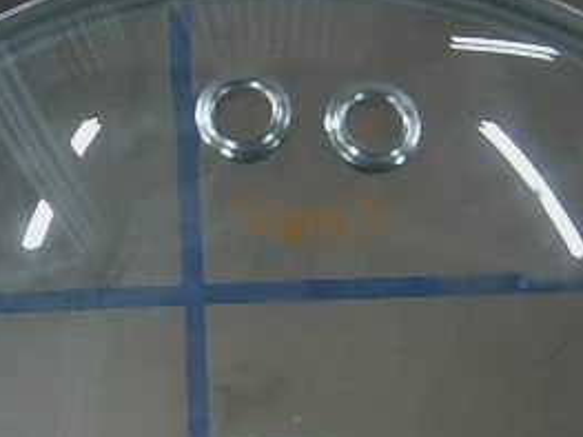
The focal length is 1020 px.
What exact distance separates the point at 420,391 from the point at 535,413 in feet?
0.179

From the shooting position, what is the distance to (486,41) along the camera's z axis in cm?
21.2

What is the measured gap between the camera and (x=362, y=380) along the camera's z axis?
48.0 cm

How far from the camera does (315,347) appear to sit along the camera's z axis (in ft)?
1.572

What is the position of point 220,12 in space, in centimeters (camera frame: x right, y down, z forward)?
(-1.4, -4.1, 20.8)

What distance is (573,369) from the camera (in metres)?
0.480

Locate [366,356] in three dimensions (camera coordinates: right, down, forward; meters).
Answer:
(0.035, 0.064, 0.480)

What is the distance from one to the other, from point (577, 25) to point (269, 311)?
289 mm

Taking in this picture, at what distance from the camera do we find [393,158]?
246 mm

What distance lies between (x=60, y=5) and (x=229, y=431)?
303 millimetres

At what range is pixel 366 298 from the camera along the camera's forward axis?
47.5 cm

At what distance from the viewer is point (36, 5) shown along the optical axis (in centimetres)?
20.0

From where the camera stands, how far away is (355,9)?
0.208 metres

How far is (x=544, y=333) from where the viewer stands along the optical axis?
0.479m

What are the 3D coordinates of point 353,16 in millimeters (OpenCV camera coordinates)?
(12, -40, 209)
